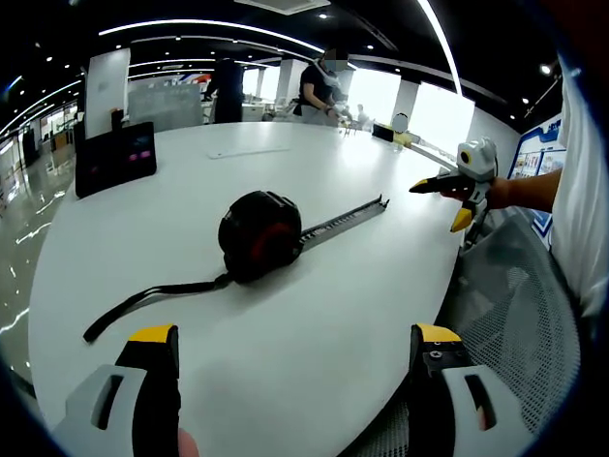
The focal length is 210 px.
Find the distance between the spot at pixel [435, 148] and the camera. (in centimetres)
381.7

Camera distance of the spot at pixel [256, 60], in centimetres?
469.9

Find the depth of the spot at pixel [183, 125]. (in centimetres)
92.4

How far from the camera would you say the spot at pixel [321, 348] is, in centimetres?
17.0

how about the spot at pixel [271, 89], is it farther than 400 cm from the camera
yes

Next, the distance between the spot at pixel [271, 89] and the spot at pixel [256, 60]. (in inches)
48.7

